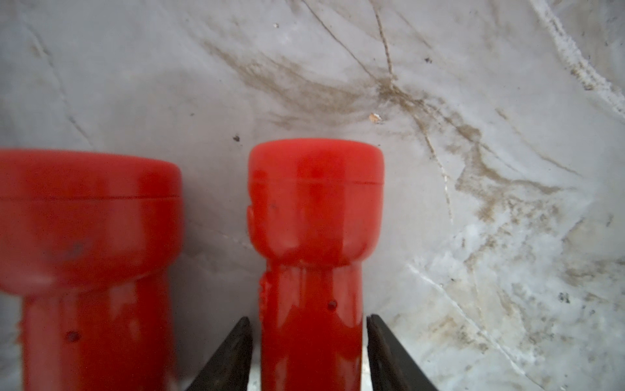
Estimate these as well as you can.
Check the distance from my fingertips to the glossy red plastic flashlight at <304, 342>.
Roughly 33 mm

